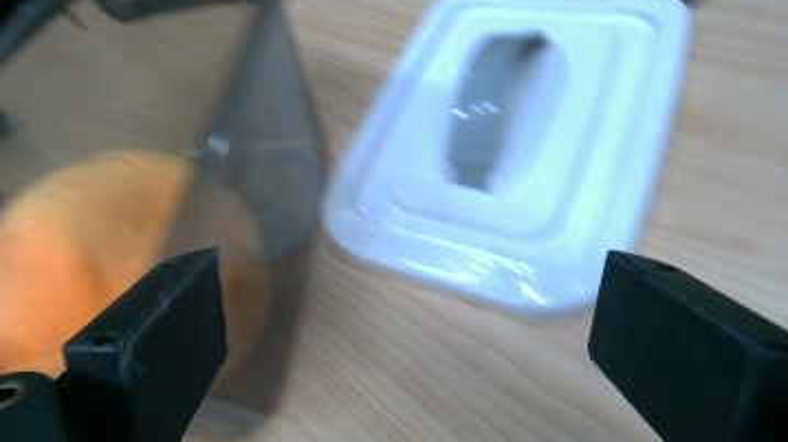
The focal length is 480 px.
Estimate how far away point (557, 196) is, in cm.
26.3
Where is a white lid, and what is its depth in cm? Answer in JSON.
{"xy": [507, 242], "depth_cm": 25.7}
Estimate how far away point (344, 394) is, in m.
0.241
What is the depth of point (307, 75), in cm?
36.9
